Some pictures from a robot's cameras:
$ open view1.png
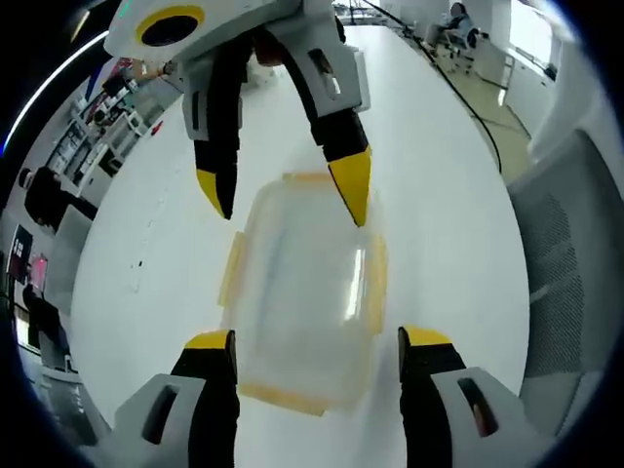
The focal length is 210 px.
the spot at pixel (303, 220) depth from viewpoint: 0.239 meters.
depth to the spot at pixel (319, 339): 0.179 meters.
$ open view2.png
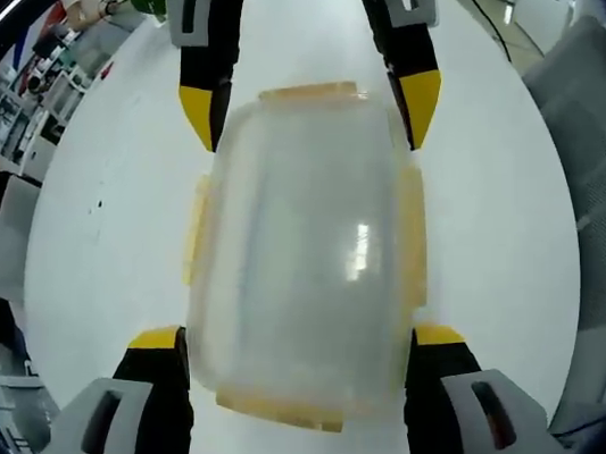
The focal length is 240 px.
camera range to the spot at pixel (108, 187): 0.265 meters.
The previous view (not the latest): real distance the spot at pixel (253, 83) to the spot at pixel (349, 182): 0.567 meters.
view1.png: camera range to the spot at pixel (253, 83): 0.449 meters.
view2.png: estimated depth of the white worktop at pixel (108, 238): 0.238 meters.
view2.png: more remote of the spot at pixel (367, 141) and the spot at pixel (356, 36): The spot at pixel (356, 36).
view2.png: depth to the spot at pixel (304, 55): 0.239 meters.
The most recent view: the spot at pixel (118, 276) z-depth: 0.217 meters.
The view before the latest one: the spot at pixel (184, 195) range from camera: 0.310 meters.
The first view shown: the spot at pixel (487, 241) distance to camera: 0.182 meters.
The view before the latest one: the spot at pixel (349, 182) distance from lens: 0.103 meters.
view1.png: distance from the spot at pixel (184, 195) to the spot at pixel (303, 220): 0.238 meters.
